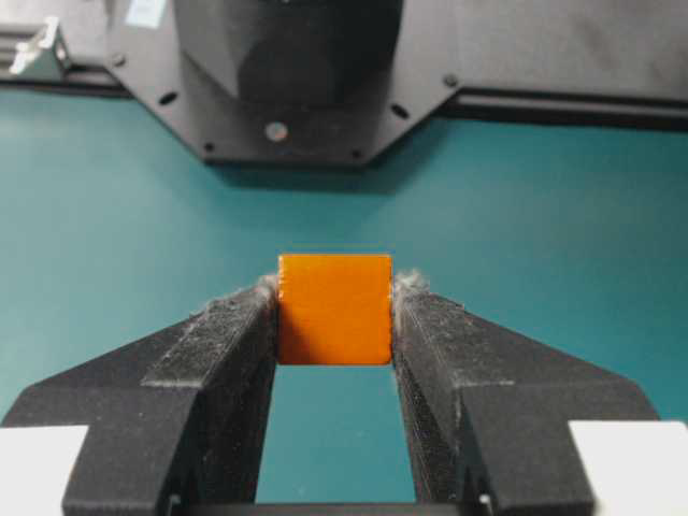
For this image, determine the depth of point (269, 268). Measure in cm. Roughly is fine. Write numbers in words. thirty-three centimetres
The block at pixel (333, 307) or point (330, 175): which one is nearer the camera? the block at pixel (333, 307)
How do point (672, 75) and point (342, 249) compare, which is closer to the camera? point (342, 249)
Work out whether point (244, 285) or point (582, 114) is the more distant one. point (582, 114)
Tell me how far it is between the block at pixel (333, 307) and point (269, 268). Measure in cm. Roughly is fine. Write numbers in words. eighteen centimetres
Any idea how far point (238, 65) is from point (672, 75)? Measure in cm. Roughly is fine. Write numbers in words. twenty-five centimetres
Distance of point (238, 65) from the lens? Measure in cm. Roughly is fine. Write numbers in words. thirty-two centimetres
